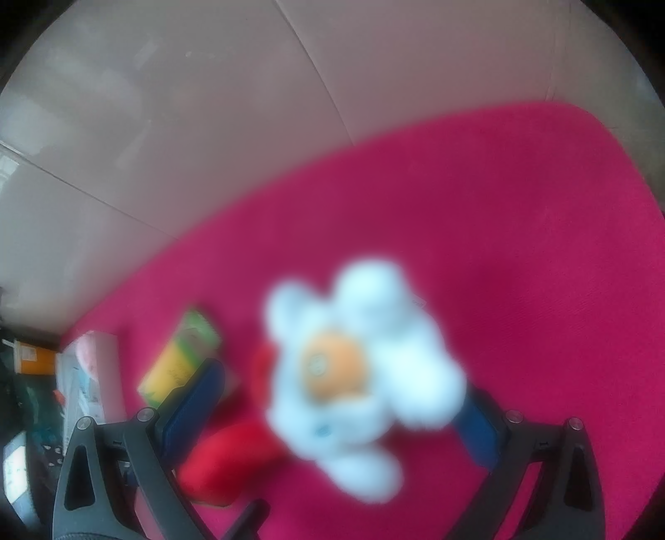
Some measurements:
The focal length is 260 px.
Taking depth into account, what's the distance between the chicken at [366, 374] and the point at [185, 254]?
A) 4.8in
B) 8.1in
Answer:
B
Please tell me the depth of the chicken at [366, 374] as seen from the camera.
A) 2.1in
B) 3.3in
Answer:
B
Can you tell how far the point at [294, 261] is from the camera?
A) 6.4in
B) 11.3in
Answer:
A
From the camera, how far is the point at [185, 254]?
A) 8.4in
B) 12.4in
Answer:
A
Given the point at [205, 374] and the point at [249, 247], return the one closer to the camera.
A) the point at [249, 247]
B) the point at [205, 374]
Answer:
B
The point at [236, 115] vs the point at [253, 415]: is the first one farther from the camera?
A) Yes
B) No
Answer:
B
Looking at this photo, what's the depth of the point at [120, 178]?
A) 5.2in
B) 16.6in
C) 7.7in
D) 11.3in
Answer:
A
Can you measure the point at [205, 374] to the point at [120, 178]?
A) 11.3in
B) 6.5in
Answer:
B
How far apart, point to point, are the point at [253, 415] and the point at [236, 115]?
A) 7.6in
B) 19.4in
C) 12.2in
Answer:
A
